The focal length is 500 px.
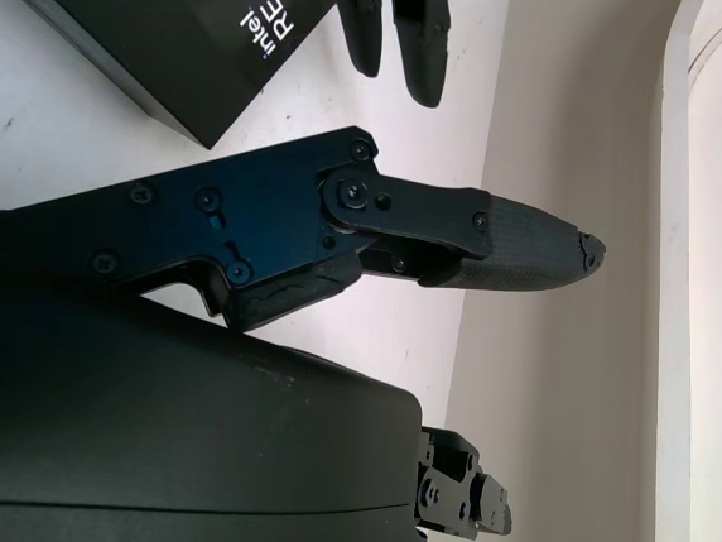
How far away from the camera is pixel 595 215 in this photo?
881mm

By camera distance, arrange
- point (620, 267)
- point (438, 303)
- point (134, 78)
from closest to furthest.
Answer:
point (134, 78) → point (438, 303) → point (620, 267)

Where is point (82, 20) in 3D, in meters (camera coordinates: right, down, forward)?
(-0.071, -0.064, 0.129)

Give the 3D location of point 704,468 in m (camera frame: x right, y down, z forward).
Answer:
(0.488, 0.280, 0.674)

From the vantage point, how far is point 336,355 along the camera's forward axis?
14.11 inches

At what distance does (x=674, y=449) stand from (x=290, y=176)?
2.316 ft

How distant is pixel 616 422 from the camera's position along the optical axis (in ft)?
2.365

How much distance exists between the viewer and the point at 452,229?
0.092 m

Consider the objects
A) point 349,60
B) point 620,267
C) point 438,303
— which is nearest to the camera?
point 349,60

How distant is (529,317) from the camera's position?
0.799 metres

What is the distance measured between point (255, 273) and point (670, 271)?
749 mm

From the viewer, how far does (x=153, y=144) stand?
7.64 inches

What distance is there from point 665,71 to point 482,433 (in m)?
0.631

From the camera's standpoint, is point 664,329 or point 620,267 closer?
point 664,329

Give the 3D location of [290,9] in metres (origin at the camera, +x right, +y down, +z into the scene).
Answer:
(-0.026, -0.096, 0.183)

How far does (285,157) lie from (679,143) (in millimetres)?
811

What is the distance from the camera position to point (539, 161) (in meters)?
0.959

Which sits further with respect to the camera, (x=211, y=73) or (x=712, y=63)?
(x=712, y=63)

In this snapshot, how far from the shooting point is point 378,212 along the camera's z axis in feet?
0.285

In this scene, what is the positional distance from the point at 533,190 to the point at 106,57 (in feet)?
2.938

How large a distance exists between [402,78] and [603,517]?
2.145ft

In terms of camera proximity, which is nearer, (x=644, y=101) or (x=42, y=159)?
(x=42, y=159)

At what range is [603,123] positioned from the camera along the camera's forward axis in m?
0.938
